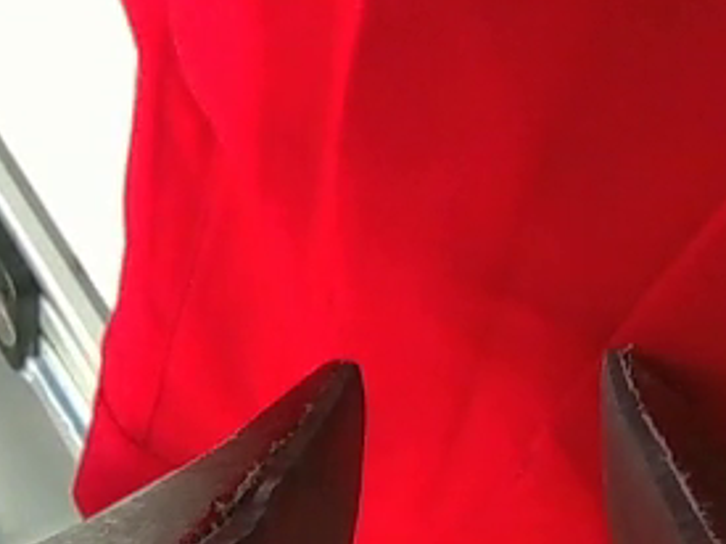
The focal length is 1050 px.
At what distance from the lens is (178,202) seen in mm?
244

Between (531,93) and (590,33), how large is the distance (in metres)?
0.014

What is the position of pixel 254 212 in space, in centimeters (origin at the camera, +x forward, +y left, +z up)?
(21.0, 2.1, 1.2)

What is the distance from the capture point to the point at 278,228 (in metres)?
0.206

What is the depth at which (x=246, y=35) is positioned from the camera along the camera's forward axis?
0.605ft

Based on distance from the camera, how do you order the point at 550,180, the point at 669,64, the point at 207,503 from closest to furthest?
the point at 207,503, the point at 669,64, the point at 550,180

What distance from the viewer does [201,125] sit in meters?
0.222

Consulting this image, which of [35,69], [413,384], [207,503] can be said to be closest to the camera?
[207,503]

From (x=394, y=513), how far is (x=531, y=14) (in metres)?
0.114

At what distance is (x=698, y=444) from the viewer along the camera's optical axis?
0.334 ft

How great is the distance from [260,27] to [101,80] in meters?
0.156

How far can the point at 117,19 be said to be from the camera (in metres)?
0.297

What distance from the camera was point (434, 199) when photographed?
0.158 metres

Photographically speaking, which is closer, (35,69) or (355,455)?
(355,455)

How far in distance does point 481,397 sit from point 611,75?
67 millimetres

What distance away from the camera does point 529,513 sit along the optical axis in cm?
17.5

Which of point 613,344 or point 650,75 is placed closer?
point 650,75

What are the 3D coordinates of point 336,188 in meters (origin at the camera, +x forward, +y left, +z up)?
(0.173, 0.004, 0.014)

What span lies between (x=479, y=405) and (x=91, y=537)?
9.3 centimetres

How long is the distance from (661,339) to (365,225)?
0.057 meters

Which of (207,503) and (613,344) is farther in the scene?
(613,344)

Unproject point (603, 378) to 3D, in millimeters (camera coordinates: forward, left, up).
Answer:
(135, -32, -14)

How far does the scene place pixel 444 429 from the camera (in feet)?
0.602
